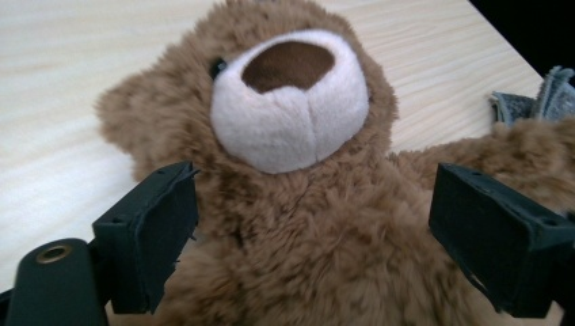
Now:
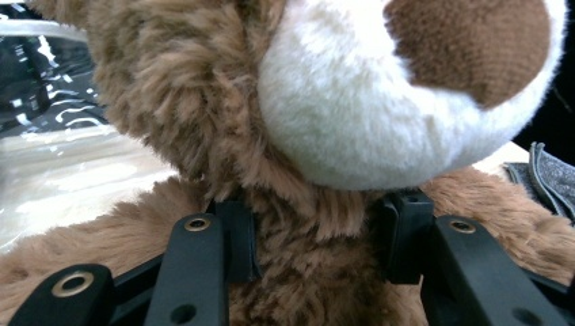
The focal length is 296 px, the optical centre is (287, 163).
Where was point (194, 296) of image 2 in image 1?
on the gripper
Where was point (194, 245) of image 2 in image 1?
on the gripper
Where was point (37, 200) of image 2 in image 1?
out of view
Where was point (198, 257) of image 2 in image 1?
on the gripper
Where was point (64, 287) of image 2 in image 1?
on the gripper
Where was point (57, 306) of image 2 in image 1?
on the gripper
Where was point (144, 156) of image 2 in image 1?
out of view
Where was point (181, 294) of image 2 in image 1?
on the gripper
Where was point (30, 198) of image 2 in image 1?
out of view
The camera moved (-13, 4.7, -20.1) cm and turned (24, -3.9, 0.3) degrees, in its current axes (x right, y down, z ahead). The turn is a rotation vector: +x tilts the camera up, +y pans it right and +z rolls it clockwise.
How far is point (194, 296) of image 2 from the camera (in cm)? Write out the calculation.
In image 1: it moves with the camera, so can't triangulate
Depth by eye ≈ 5.1 cm
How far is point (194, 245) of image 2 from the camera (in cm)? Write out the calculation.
In image 1: it moves with the camera, so can't triangulate
Depth by eye ≈ 6.5 cm
